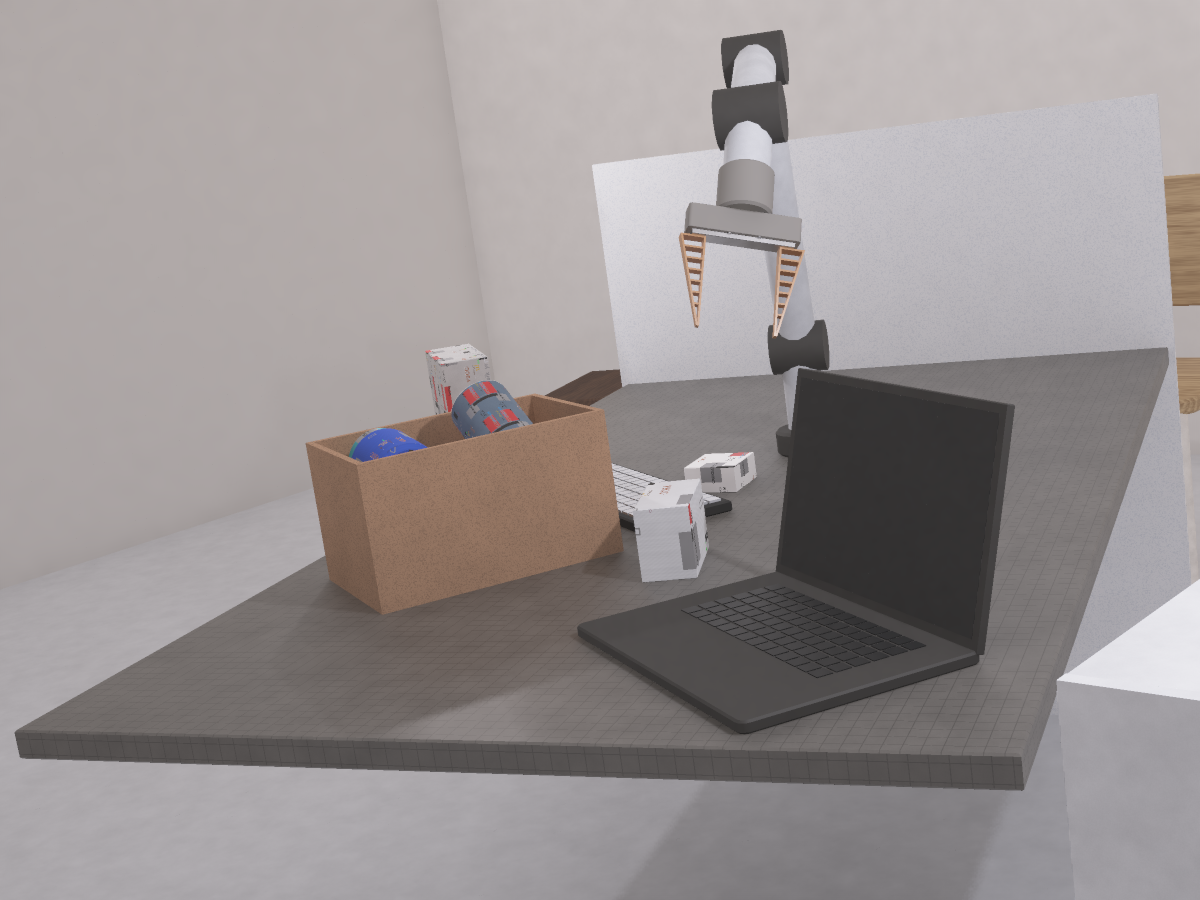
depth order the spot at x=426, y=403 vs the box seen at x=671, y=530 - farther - The spot at x=426, y=403
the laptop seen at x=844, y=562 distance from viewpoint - 1.6 metres
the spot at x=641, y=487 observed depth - 2.2 metres
